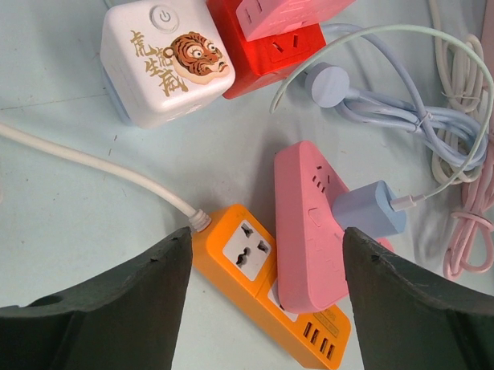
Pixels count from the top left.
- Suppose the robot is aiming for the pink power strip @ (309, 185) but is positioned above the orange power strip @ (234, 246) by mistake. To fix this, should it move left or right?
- right
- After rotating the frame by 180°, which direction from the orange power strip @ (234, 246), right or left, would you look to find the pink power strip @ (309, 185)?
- left
